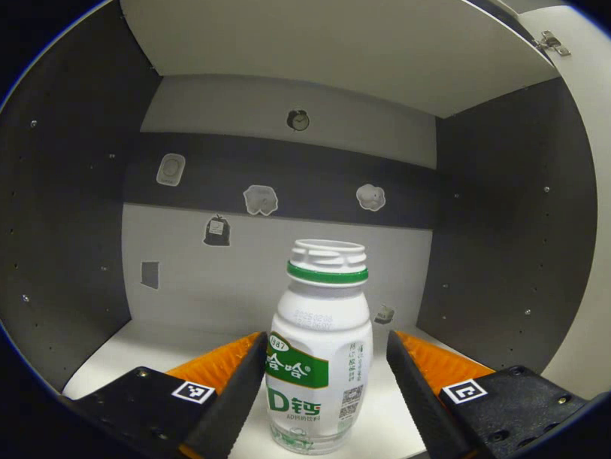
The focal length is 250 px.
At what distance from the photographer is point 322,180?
1.034ft

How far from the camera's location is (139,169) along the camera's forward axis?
26.8cm

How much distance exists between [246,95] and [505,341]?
0.504 metres

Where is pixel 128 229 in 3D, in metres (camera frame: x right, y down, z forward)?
(-0.251, 0.004, 0.273)

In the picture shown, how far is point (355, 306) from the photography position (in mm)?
97

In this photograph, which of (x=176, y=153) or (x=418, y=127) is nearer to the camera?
(x=176, y=153)

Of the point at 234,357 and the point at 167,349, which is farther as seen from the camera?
the point at 167,349

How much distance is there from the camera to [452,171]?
314 mm

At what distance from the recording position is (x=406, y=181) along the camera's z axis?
337 mm

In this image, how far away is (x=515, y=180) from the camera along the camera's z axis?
0.652 ft

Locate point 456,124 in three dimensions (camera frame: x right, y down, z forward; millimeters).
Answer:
(240, -192, 296)

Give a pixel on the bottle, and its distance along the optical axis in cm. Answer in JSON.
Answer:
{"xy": [319, 352], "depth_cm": 8.8}

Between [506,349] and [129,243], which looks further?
[129,243]

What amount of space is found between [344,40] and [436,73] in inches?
4.98

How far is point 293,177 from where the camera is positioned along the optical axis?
30.8 cm

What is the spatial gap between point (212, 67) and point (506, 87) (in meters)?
0.411

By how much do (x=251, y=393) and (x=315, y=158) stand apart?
0.300 meters

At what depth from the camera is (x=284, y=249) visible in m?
0.315
